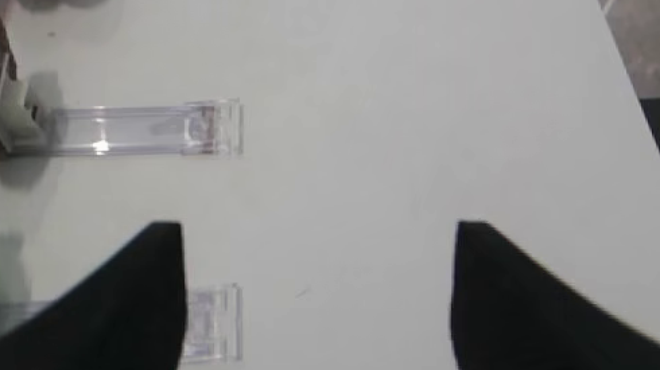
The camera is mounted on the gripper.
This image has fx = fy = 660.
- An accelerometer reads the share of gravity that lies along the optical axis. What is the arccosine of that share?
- 29°
